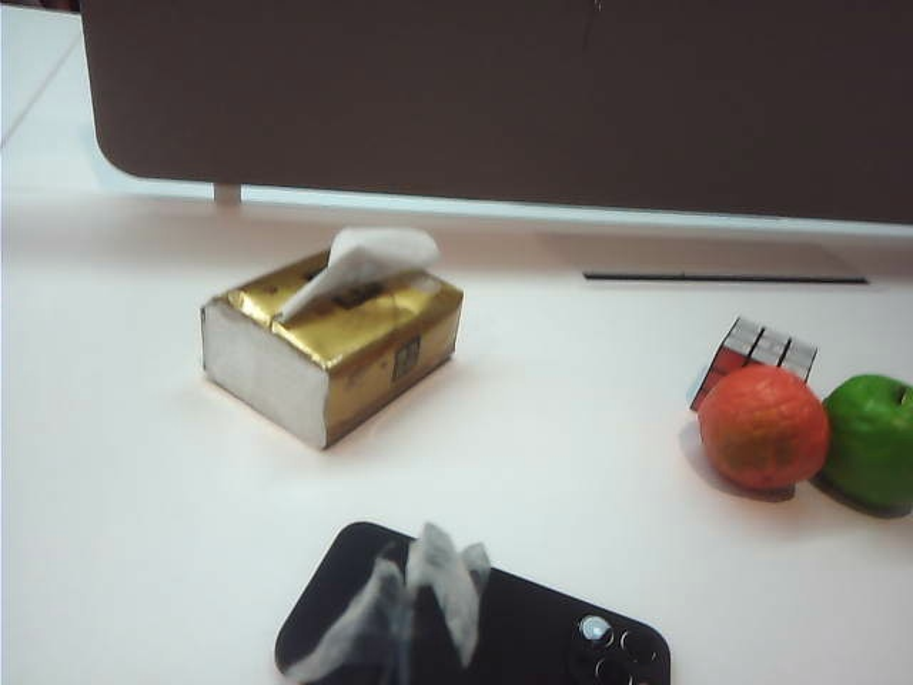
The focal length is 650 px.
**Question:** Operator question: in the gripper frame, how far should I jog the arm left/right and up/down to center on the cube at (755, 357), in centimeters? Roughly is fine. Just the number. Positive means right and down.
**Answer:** [20, 14]

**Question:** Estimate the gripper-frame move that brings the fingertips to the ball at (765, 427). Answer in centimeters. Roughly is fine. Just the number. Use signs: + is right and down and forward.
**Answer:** [18, 14, 24]

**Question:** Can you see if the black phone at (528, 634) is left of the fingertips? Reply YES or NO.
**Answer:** NO.

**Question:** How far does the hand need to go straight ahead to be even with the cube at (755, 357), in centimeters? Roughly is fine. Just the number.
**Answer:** 31

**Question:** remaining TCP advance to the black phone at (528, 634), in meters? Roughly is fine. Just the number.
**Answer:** 0.12

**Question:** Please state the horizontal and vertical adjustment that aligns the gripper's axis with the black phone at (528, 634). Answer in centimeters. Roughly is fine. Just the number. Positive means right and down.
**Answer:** [3, 17]

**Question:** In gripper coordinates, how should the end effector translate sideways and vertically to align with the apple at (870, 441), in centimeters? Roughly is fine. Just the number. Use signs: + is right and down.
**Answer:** [24, 16]

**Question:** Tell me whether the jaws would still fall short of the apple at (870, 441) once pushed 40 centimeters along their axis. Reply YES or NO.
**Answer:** NO.

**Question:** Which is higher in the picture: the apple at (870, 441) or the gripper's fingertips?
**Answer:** The apple at (870, 441).

